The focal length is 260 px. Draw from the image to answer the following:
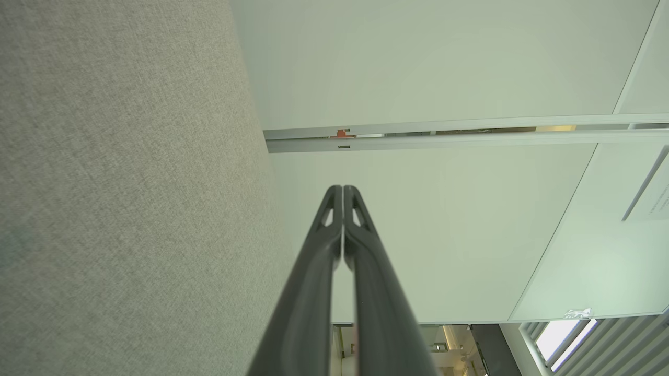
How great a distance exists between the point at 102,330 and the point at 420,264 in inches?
38.29

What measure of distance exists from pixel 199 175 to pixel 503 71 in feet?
2.359

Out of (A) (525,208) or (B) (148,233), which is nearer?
(B) (148,233)

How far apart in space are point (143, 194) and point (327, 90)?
0.564m

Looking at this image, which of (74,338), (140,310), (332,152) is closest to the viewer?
(74,338)

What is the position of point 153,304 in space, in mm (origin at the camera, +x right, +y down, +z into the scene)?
(-130, 90, 178)

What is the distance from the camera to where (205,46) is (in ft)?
0.824

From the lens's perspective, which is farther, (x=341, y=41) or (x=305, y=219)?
(x=305, y=219)

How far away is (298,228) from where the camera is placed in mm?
923

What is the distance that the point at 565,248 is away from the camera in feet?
2.854

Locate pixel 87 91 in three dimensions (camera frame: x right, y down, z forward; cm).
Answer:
(-13.8, -4.9, 13.5)

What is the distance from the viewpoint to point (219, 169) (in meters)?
0.266

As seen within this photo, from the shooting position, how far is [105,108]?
145 mm

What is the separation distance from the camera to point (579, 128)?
0.676 meters

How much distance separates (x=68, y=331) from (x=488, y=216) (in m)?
0.968

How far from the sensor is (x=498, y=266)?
94.2 cm

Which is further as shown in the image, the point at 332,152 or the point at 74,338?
the point at 332,152

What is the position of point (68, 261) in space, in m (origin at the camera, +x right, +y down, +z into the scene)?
(-0.139, 0.043, 0.125)

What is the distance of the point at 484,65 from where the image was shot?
618mm

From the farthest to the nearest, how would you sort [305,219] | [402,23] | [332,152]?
[305,219]
[332,152]
[402,23]

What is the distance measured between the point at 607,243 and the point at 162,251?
1.281 metres

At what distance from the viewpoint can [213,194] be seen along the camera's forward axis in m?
0.252

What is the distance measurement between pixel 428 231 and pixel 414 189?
0.595 ft
